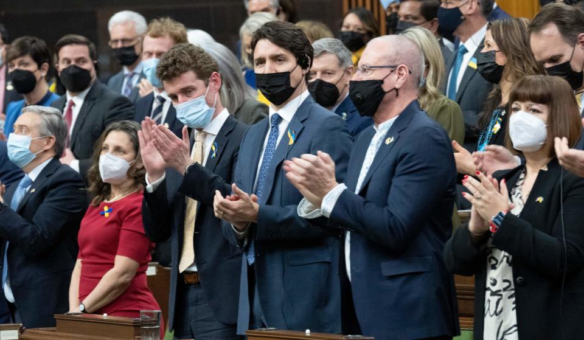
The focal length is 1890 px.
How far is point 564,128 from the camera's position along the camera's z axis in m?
6.51

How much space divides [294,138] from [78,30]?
11417 millimetres

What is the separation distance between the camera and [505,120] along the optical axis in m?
8.43

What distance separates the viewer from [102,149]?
9.76m

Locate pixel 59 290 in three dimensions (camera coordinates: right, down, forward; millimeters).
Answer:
(-1243, 645, 10125)

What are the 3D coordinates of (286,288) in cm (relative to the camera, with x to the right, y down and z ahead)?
(-2, 46, 737)

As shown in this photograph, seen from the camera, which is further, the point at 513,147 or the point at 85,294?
the point at 85,294

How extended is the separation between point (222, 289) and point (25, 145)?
285 centimetres

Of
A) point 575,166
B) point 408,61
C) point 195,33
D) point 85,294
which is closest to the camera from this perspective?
point 575,166

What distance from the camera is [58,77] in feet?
51.7

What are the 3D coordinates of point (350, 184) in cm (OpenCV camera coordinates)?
(22, 6, 714)

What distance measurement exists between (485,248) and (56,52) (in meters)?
7.64

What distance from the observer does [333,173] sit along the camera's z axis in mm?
6633

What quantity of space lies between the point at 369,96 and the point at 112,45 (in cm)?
753

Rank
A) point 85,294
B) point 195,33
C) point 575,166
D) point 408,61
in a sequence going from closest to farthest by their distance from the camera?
point 575,166
point 408,61
point 85,294
point 195,33

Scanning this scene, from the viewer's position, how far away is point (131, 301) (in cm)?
927

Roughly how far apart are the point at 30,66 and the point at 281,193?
649 centimetres

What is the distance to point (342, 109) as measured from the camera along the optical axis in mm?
10242

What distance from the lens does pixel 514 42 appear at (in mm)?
8852

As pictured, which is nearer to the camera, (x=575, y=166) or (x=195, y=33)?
(x=575, y=166)

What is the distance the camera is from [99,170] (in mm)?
9562

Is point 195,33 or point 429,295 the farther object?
point 195,33

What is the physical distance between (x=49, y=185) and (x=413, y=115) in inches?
149
